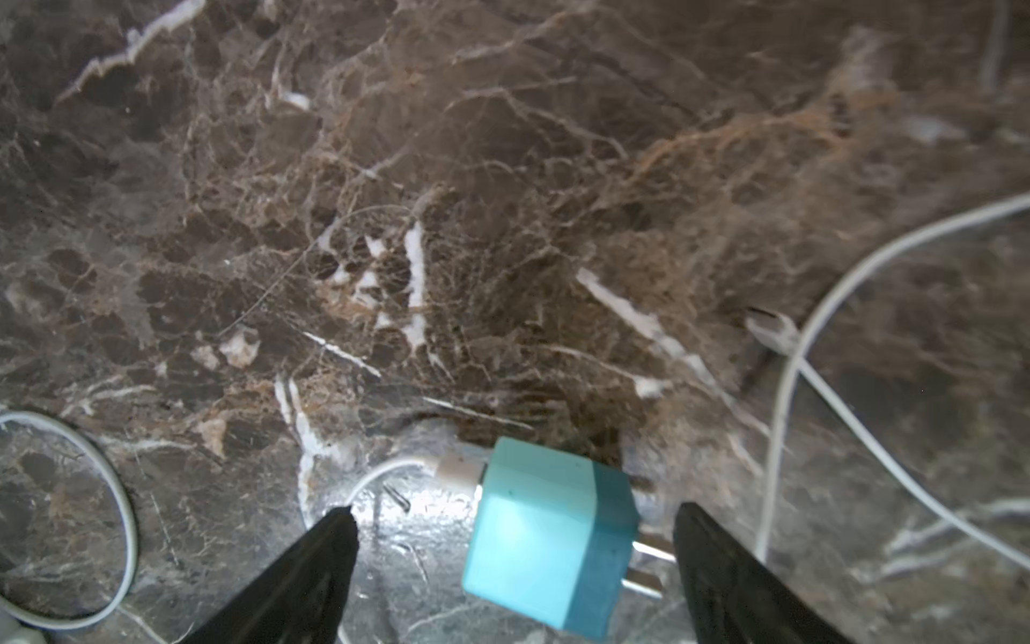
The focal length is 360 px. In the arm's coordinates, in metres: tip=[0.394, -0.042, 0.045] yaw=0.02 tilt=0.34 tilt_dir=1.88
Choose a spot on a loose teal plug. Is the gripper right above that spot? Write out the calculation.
Loose teal plug: pixel (549, 538)
Going straight down, the gripper lands at: (518, 506)
Gap right in the picture: about 0.009 m
Gap up in the picture: about -0.008 m
Picture right, in the arm's axes = (cos(yaw), sin(yaw)) = (cos(0.02), sin(0.02)) = (1.000, 0.020)
Picture up, in the arm's axes = (-sin(yaw), cos(yaw)) = (-0.020, 1.000)
Move = gap right * picture right + gap up * picture up = 0.009 * (1.000, 0.020) + (-0.008) * (-0.020, 1.000) = (0.009, -0.008) m
Goal = tip + move = (0.394, -0.042) + (0.009, -0.008) = (0.403, -0.050) m
Distance to move = sqrt(0.009^2 + (-0.008)^2) = 0.012 m
Lined up (within 0.02 m)? 0.012 < 0.02, so yes
